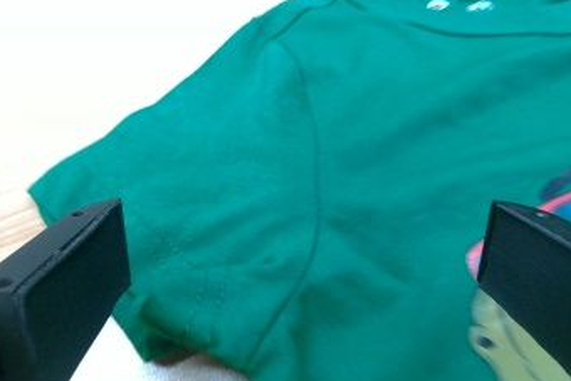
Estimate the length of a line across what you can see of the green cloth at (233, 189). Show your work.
Actual size ≈ 20.1 cm
Edge pixels: (31, 189), (538, 189)
Apparent size = 538 − 31 = 507 px
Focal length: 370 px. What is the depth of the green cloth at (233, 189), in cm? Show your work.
Depth = focal length × actual size / apparent size = 370 × 20.1 / 507 = 14.7 cm
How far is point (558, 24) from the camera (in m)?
0.182
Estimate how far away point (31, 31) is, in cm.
20.5
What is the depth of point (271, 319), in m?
0.117
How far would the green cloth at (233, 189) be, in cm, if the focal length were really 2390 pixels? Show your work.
Depth = focal length × actual size / apparent size = 2390 × 20.1 / 507 = 94.8 cm
